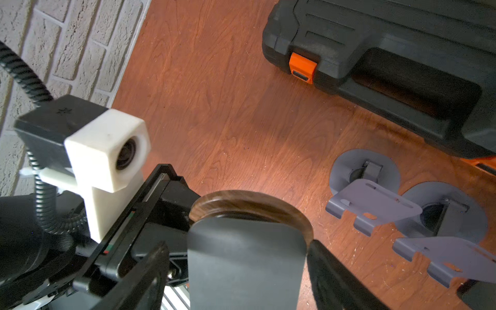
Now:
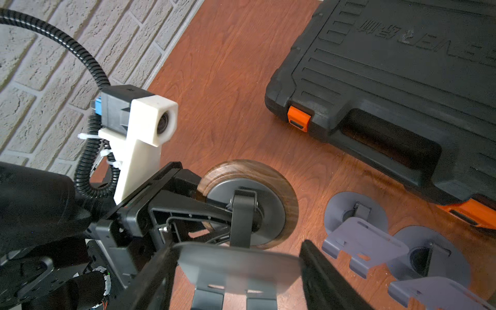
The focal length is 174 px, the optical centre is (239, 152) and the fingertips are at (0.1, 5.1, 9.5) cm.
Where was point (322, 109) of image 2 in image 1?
[331, 53]
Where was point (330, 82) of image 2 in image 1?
[342, 15]
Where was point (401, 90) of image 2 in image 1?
[438, 14]
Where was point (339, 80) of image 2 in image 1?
[354, 11]
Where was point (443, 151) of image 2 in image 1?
[483, 94]
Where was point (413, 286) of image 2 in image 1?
[421, 243]
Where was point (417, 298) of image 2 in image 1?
[423, 253]
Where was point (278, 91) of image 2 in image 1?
[277, 34]
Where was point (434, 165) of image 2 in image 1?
[467, 113]
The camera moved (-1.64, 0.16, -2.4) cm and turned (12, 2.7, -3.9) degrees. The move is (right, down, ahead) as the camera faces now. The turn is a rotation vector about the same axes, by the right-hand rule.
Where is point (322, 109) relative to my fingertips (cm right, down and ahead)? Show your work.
In image 1: (331, 53)
Lens distortion: small
With the camera's turn undone = (331, 53) rotated by (-12, -2.7, 3.9) degrees = (318, 104)
Parallax in y = 104 - 109 = -5 px, too small to triangulate
Depth ~ 24.6 cm
Right of the camera ~ 11.8 cm
Down from the camera ~ -5.6 cm
Offset = (right, down, depth) - fingertips = (11.8, -5.6, 24.6) - (0.1, 5.1, 9.5) = (11.7, -10.7, 15.1) cm
Between the fingers? no
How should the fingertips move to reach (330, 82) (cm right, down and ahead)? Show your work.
In image 1: (342, 15)
Lens distortion: small
With the camera's turn undone = (342, 15) rotated by (-12, -2.7, 3.9) degrees = (326, 74)
Parallax in y = 74 - 82 = -8 px, too small to triangulate
Depth ~ 25.0 cm
Right of the camera ~ 13.2 cm
Down from the camera ~ -9.3 cm
Offset = (right, down, depth) - fingertips = (13.2, -9.3, 25.0) - (0.1, 5.1, 9.5) = (13.1, -14.4, 15.5) cm
Between the fingers? no
